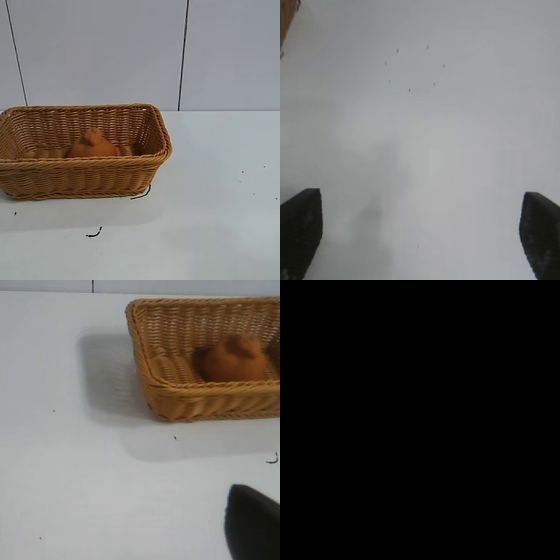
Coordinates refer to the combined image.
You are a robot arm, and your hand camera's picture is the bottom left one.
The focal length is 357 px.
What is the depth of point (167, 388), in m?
0.393
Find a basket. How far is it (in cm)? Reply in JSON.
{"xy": [222, 397], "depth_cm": 41.5}
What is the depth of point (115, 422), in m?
0.472
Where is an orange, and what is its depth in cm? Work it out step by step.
Pixel: (233, 358)
Edge pixels: (204, 357), (265, 357)
Apparent span = 265 - 204 = 61 px
Real span ≈ 8.0 cm
Depth = focal length · real span / apparent span = 357 · 8.0 / 61 = 46.8 cm
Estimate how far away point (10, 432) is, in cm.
45.1
